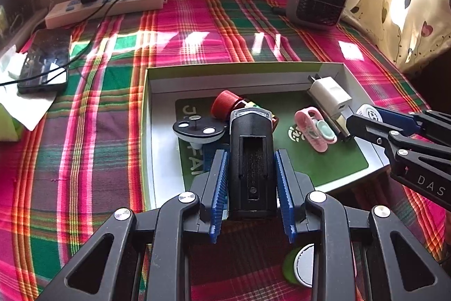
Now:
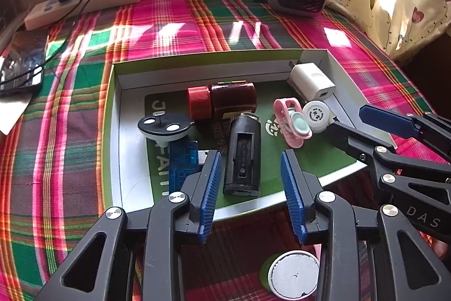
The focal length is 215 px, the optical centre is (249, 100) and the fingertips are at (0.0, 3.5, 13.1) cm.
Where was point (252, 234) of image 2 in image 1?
[276, 229]
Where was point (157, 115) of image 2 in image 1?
[194, 119]
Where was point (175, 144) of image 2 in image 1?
[209, 146]
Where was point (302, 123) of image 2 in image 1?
[327, 130]
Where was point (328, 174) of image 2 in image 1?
[342, 177]
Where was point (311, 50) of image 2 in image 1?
[329, 63]
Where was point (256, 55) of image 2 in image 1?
[279, 67]
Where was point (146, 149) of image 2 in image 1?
[178, 150]
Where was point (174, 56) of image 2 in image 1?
[202, 65]
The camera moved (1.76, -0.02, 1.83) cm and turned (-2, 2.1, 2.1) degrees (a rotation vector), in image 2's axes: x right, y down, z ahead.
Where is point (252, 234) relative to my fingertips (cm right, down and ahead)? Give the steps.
In image 1: (276, 229)
Lens distortion: too large to triangulate
Depth: about 13.5 cm
Right of the camera: about 0.2 cm
Down from the camera: about 9.7 cm
From the fingertips = (right, down, depth) - fingertips = (0.2, 9.7, 13.5) - (0.0, 3.5, 13.1) = (0.2, 6.2, 0.4) cm
Is that point where the fingertips would close? no
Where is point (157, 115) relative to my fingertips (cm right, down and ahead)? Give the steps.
In image 1: (194, 119)
Lens distortion: too large to triangulate
Depth: about 16.6 cm
Right of the camera: about -7.5 cm
Down from the camera: about 1.2 cm
From the fingertips = (right, down, depth) - fingertips = (-7.5, 1.2, 16.6) - (0.0, 3.5, 13.1) = (-7.5, -2.3, 3.5) cm
Is that point where the fingertips would close? no
